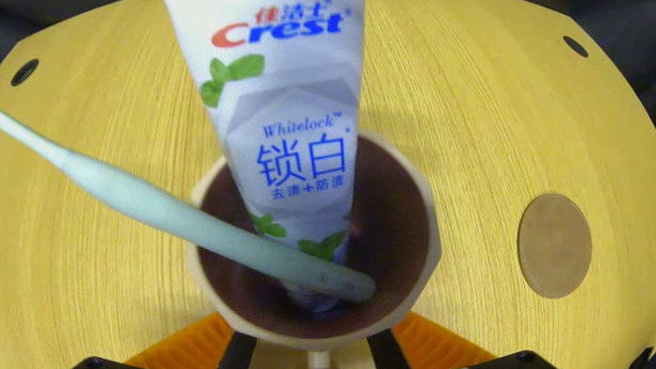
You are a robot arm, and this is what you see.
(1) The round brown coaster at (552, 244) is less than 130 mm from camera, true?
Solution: no
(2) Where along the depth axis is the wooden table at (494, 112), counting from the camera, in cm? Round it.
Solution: around 23 cm
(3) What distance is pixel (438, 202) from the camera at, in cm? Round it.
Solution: around 19 cm
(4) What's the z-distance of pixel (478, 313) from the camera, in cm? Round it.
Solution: around 17 cm
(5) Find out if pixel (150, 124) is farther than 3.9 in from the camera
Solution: yes
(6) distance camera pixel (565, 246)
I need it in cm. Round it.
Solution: around 19 cm
